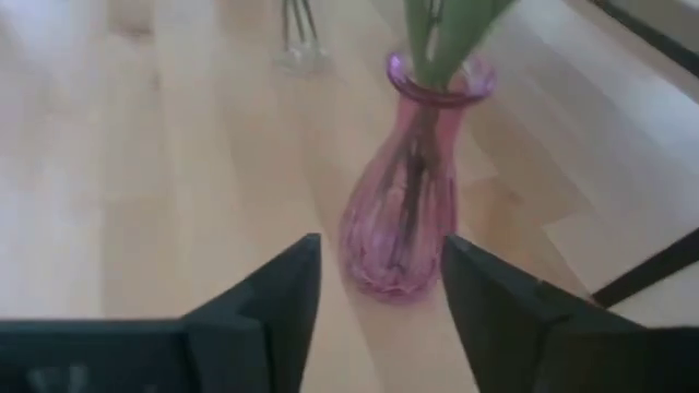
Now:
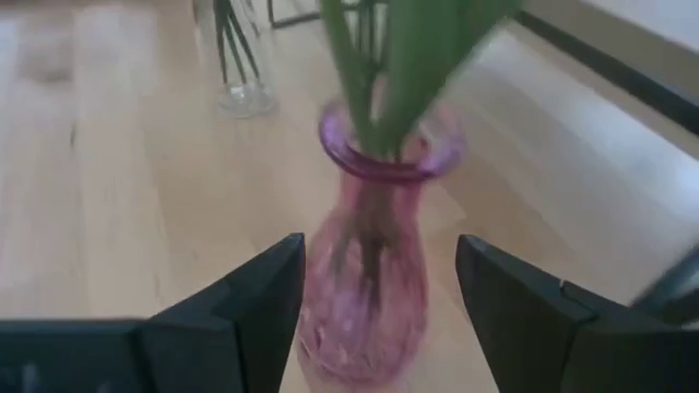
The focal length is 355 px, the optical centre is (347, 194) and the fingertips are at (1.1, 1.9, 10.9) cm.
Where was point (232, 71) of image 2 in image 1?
[292, 31]
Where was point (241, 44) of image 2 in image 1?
[303, 6]
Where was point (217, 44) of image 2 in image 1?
[282, 5]
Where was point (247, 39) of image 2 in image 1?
[309, 2]
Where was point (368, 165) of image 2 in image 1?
[422, 92]
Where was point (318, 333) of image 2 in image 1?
[360, 250]
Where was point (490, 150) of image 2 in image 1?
[530, 116]
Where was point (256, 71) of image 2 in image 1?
[314, 32]
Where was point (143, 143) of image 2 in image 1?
[215, 93]
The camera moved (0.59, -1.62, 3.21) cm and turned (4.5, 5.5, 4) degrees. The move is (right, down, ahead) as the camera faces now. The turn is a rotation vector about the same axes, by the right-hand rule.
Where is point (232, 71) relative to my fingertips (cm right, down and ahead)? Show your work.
Match in image 1: (292, 31)
Lens distortion: small
With the camera's turn undone = (292, 31) rotated by (-4.5, -5.5, -4) degrees = (249, 66)
Parallax in x = 249 − 232 = 17 px
Pixels from centre = 249 − 347 = -98 px
Depth = (focal length × move right − pixels from centre × move ahead) ÷ parallax = (355 × 0.59 − (-98) × 3.21) ÷ 17 = (209.45 − (-314.58)) ÷ 17 = 524.03 ÷ 17 = 30.8 cm
Right of the camera = (x − centre x) × depth ÷ focal length = (232 − 347) × 30.8 ÷ 355 = -10.0 cm
Down from the camera = (y − centre y) × depth ÷ focal length = (71 − 194) × 30.8 ÷ 355 = -10.7 cm
Offset = (right, down, depth) − fingertips = (-10.0, -10.7, 30.8) − (1.1, 1.9, 10.9) = (-11.1, -12.6, 19.9) cm
Would closing now pinch that exact spot? no
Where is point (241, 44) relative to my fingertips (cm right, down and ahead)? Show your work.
Match in image 1: (303, 6)
Lens distortion: small
With the camera's turn undone = (303, 6) rotated by (-4.5, -5.5, -4) degrees = (258, 42)
Parallax in x = 258 − 241 = 17 px
Pixels from centre = 258 − 347 = -89 px
Depth = (focal length × move right − pixels from centre × move ahead) ÷ parallax = (355 × 0.59 − (-89) × 3.21) ÷ 17 = (209.45 − (-285.69)) ÷ 17 = 495.14 ÷ 17 = 29.1 cm
Right of the camera = (x − centre x) × depth ÷ focal length = (241 − 347) × 29.1 ÷ 355 = -8.7 cm
Down from the camera = (y − centre y) × depth ÷ focal length = (44 − 194) × 29.1 ÷ 355 = -12.3 cm
Offset = (right, down, depth) − fingertips = (-8.7, -12.3, 29.1) − (1.1, 1.9, 10.9) = (-9.8, -14.2, 18.2) cm
Would closing now pinch that exact spot? no
